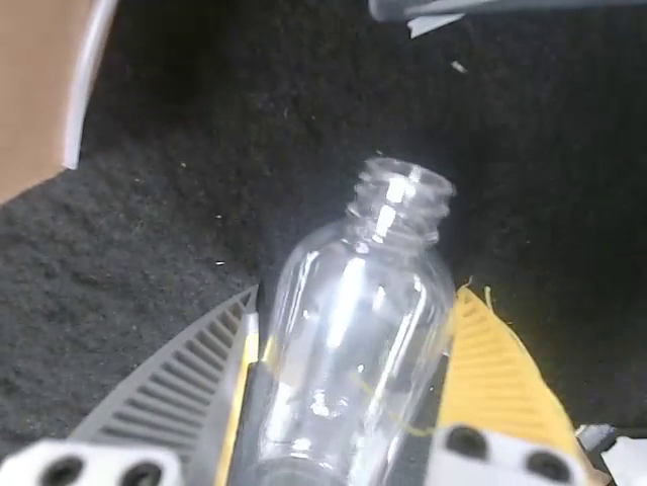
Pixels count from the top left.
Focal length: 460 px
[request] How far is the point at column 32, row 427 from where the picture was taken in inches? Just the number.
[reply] 6.5
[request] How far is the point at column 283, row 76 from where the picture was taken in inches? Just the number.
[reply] 4.6
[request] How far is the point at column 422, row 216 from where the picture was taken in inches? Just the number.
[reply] 4.3
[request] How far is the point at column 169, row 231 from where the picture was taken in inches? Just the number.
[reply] 5.3
